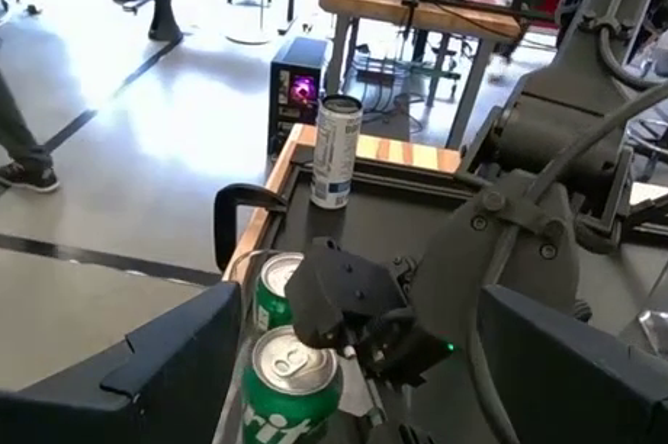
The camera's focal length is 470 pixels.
Q: Tell me the distance from the viewpoint to the green can at (292, 380).
A) 138 mm B) 280 mm
A: B
Q: How far should the end effector advance along its axis to be level with the white logo?
A) 41 mm B) 127 mm C) 73 mm
A: B
Q: How far above or below the gripper's pointing line does the white logo sit in the in-hand camera?
A) 157 mm down B) 157 mm up
A: A
Q: Relative to the gripper, how far over to the left or right is the white logo?
A) 38 mm right B) 38 mm left
A: B
Q: To get the tool pointing straight at the green can at (292, 380), which way do I go and by how much?
A) 26 mm left, then 127 mm down B) 26 mm left, then 127 mm up C) 26 mm right, then 127 mm up D) 26 mm right, then 127 mm down
A: A
